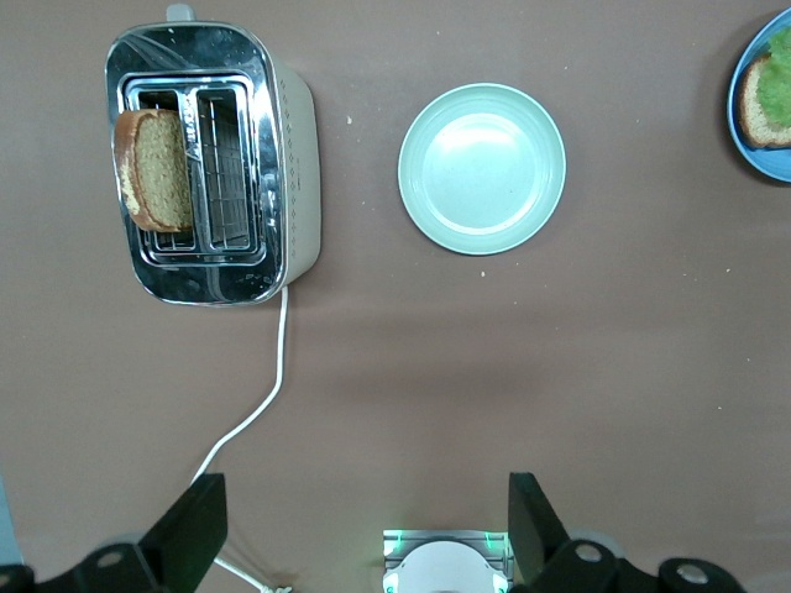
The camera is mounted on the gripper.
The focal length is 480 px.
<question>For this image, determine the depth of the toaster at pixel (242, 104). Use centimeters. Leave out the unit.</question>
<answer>41.2</answer>
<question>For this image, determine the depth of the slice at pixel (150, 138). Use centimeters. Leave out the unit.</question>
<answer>40.1</answer>
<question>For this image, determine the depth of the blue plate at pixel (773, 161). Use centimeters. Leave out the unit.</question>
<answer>56.4</answer>
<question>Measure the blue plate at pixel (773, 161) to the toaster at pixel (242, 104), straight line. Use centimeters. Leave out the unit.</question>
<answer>59.9</answer>
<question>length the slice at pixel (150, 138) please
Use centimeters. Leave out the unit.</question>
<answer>10.1</answer>
